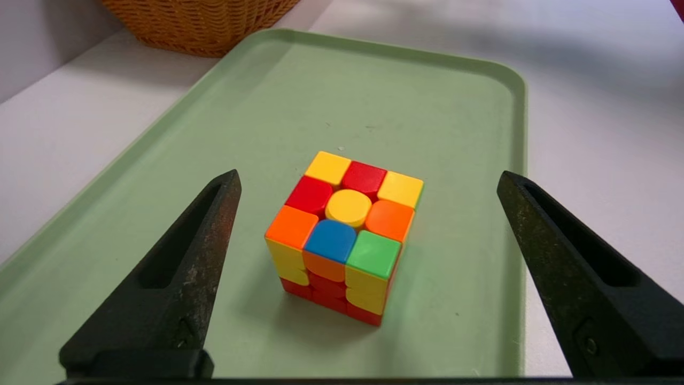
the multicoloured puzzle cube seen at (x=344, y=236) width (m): 0.06
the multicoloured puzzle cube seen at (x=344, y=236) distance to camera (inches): 6
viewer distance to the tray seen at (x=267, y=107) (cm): 29
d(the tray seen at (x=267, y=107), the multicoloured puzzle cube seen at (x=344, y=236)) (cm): 18
